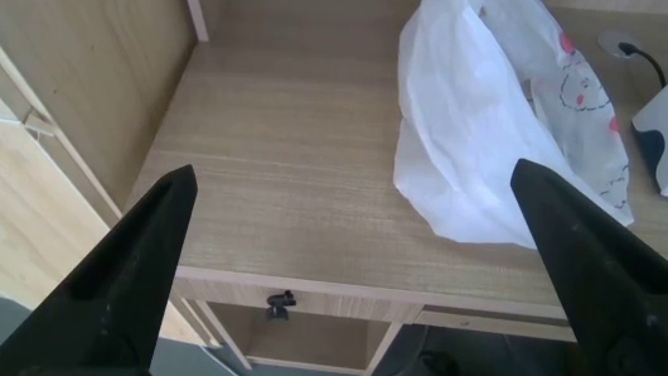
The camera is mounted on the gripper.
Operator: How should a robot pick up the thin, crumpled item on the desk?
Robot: It should pinch a raised fold and lift slowly, so the thin material doesn't slip or tear.
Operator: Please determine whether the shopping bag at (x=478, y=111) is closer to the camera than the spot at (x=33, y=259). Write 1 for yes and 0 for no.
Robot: 1
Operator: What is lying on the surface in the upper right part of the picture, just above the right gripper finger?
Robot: It is a crumpled white bag with some pink and dark printed markings.
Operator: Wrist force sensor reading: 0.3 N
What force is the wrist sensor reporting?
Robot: The wrist sensor is reporting a force of 0.3 N.
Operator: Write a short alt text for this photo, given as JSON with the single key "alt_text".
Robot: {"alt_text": "A robot gripper's two dark fingers above a wooden desk with a crumpled white bag on it"}
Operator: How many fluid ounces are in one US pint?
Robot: 16 fluid ounces
